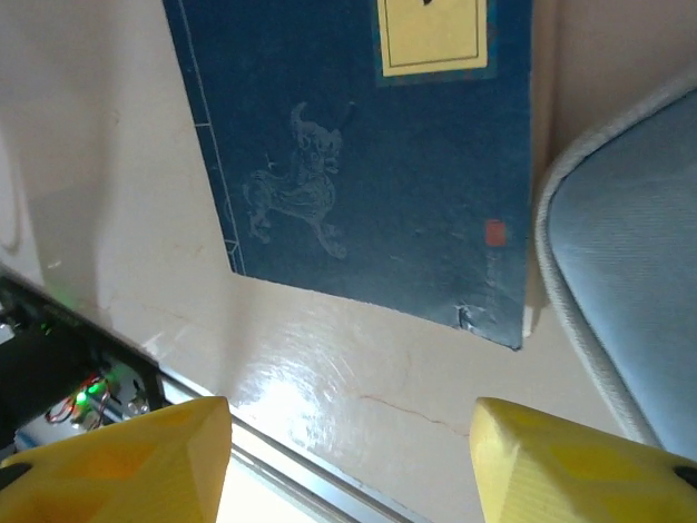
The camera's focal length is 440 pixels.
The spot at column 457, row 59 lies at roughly 0.104 m from the camera.
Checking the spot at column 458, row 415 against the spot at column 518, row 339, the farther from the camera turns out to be the spot at column 458, row 415.
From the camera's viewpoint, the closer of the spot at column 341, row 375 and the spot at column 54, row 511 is the spot at column 54, row 511.
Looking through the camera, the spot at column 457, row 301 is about 0.133 m away.
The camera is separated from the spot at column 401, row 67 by 0.114 m.
